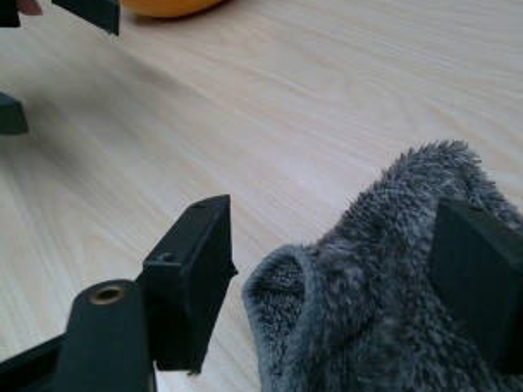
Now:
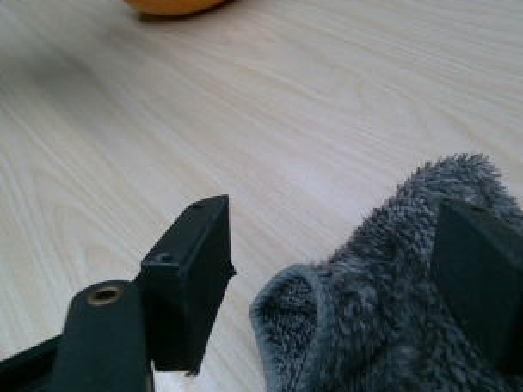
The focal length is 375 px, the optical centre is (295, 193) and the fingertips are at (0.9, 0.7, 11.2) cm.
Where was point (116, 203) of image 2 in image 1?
[112, 196]
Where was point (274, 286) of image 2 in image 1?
[265, 267]
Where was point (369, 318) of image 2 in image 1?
[355, 295]
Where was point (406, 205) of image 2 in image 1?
[390, 188]
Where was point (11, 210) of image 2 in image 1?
[9, 204]
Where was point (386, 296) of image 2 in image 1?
[372, 277]
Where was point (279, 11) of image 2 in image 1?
[271, 12]
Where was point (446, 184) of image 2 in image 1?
[427, 168]
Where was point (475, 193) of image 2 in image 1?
[455, 176]
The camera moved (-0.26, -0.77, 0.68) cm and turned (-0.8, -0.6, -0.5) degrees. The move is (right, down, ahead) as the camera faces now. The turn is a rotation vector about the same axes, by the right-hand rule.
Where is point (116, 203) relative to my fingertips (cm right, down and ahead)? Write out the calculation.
Same point in image 1: (112, 196)
Lens distortion: small
With the camera's turn undone = (112, 196) rotated by (0.8, 0.6, 0.5) degrees = (117, 189)
Shift in y = 189 - 203 = -14 px
Pixels from centre = 189 - 193 = -4 px
Depth = (focal length · move down - pixels from centre · move ahead) / shift = (375 · (-0.77) - (-4) · 0.68) / (-14) = (-288.75 - (-2.72)) / (-14) = -286.03 / (-14) = 20.4 cm
Right of the camera = (x - centre x) · depth / focal length = (116 - 295) · 20.4 / 375 = -9.7 cm
Down from the camera = (y - centre y) · depth / focal length = (203 - 193) · 20.4 / 375 = 0.5 cm
Offset = (right, down, depth) - fingertips = (-9.7, 0.5, 20.4) - (0.9, 0.7, 11.2) = (-10.6, -0.2, 9.2) cm
Would the fingertips close on that exact spot? no
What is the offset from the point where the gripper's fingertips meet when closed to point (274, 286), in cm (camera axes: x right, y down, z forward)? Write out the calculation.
Same point in image 1: (265, 267)
Lens distortion: small
With the camera's turn undone = (265, 267) rotated by (0.8, 0.6, 0.5) degrees = (268, 261)
Shift in y = 261 - 286 = -25 px
Pixels from centre = 261 - 193 = 68 px
Depth = (focal length · move down - pixels from centre · move ahead) / shift = (375 · (-0.77) - 68 · 0.68) / (-25) = (-288.75 - 46.24) / (-25) = -334.99 / (-25) = 13.4 cm
Right of the camera = (x - centre x) · depth / focal length = (274 - 295) · 13.4 / 375 = -0.8 cm
Down from the camera = (y - centre y) · depth / focal length = (286 - 193) · 13.4 / 375 = 3.3 cm
Offset = (right, down, depth) - fingertips = (-0.8, 3.3, 13.4) - (0.9, 0.7, 11.2) = (-1.7, 2.6, 2.2) cm
Would the fingertips close on that exact spot? no
